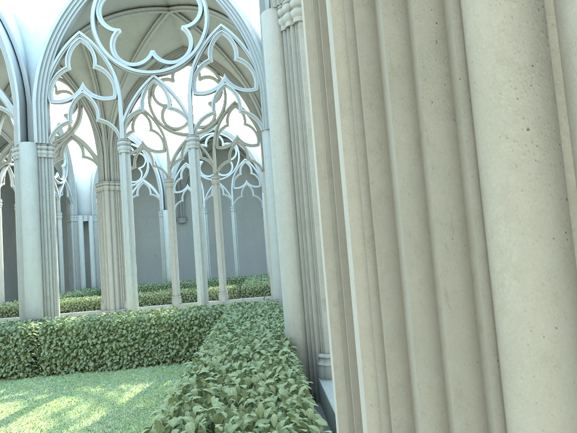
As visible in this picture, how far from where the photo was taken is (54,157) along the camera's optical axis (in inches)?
547

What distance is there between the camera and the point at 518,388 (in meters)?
0.73

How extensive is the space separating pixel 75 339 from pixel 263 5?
21.6ft

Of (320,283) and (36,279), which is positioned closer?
(320,283)

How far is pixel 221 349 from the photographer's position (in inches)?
184

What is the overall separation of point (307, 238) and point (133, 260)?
18.4 ft

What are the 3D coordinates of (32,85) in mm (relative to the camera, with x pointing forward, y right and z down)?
(9443, -4829, -2476)

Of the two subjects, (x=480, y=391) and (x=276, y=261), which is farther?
(x=276, y=261)

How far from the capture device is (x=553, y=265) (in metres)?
0.71

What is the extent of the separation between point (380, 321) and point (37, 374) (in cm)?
867

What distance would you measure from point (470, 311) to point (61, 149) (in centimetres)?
1479

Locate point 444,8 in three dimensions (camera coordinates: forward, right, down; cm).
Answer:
(84, 26, -35)

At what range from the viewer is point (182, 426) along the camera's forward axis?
2.49 metres

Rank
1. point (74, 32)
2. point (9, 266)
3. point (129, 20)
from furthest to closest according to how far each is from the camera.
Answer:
point (9, 266)
point (129, 20)
point (74, 32)

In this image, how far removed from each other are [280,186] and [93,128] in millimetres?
10894

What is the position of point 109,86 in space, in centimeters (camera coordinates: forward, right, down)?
(1339, -481, -348)

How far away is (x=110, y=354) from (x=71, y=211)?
14946 mm

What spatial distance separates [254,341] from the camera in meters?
4.46

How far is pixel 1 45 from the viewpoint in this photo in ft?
30.5

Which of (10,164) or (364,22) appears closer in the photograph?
(364,22)

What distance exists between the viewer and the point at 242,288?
46.3ft

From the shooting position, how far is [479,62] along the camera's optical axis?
2.54 ft

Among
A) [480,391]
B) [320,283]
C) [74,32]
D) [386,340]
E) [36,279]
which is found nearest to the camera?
[480,391]
